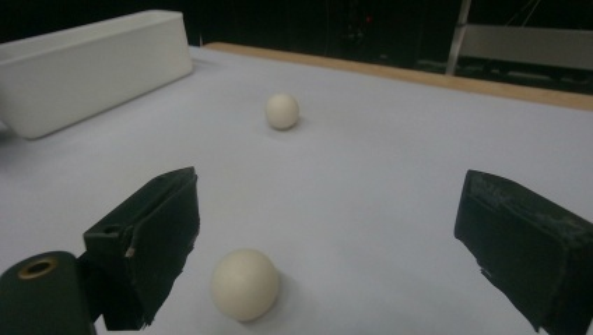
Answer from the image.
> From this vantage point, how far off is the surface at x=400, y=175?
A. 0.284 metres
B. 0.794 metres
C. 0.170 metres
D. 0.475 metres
A
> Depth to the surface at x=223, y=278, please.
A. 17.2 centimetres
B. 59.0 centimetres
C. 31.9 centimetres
A
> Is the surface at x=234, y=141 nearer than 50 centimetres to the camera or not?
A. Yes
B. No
A
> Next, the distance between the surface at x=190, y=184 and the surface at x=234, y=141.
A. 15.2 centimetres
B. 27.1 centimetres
B
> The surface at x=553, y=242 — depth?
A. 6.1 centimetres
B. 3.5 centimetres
A
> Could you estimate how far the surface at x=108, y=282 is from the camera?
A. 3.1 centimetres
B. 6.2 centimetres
B
